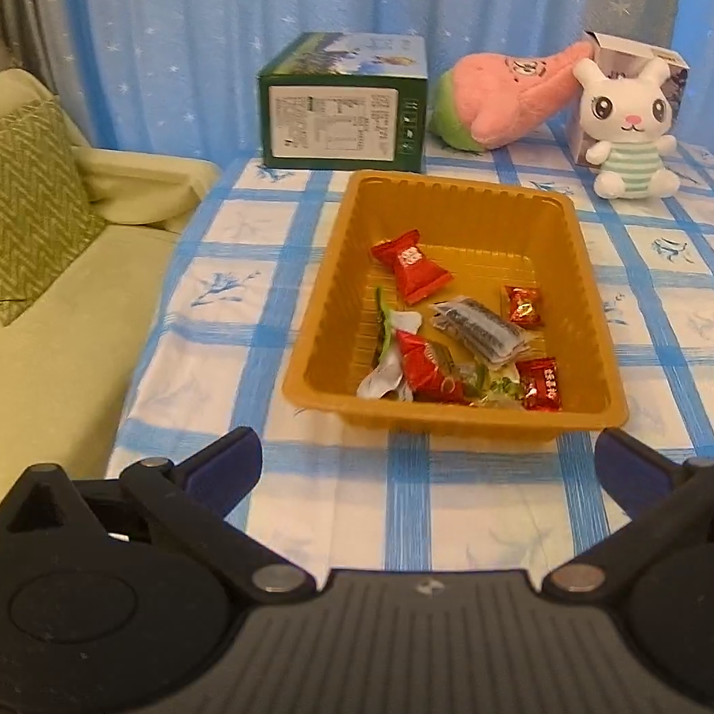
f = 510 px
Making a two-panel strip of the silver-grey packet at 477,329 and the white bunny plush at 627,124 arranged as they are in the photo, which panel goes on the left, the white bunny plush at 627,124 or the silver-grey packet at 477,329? The silver-grey packet
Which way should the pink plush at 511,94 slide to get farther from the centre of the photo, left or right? Right
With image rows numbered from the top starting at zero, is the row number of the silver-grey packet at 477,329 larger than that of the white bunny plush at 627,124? Yes
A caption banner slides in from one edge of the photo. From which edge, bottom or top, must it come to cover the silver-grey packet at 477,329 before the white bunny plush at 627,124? Bottom
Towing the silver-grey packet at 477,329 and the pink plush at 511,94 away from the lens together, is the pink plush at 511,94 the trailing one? No
